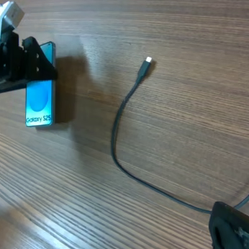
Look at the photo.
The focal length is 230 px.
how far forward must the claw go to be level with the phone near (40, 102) 30.4 centimeters
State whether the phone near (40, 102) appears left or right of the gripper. left
